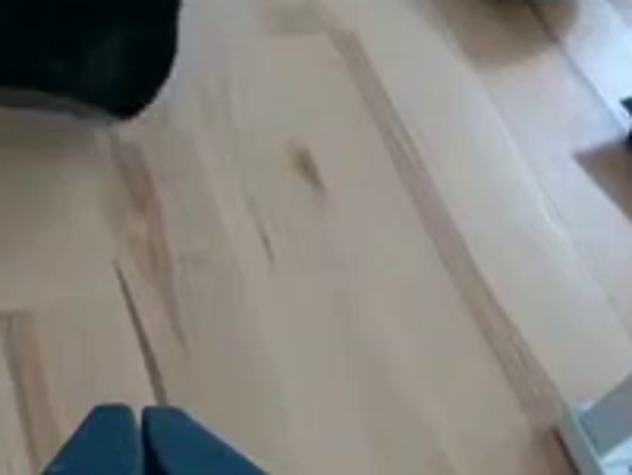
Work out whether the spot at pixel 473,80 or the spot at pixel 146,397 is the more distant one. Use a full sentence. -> Measured from the camera, the farther of the spot at pixel 473,80 and the spot at pixel 146,397 is the spot at pixel 473,80.
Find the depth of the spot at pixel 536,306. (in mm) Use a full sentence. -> In camera coordinates, the spot at pixel 536,306 has a depth of 389 mm.
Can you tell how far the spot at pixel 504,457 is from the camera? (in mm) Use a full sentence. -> Relative to the camera, the spot at pixel 504,457 sits at a depth of 348 mm.
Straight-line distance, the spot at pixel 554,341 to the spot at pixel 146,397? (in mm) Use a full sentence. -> Going straight from the spot at pixel 554,341 to the spot at pixel 146,397 covers 149 mm.
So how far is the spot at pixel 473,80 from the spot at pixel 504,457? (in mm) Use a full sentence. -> The distance from the spot at pixel 473,80 to the spot at pixel 504,457 is 169 mm.
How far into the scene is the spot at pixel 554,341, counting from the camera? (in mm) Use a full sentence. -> The spot at pixel 554,341 sits 383 mm from the camera.
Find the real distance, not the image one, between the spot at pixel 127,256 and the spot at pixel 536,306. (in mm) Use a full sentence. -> Taking depth into account, the spot at pixel 127,256 and the spot at pixel 536,306 are 146 mm apart.
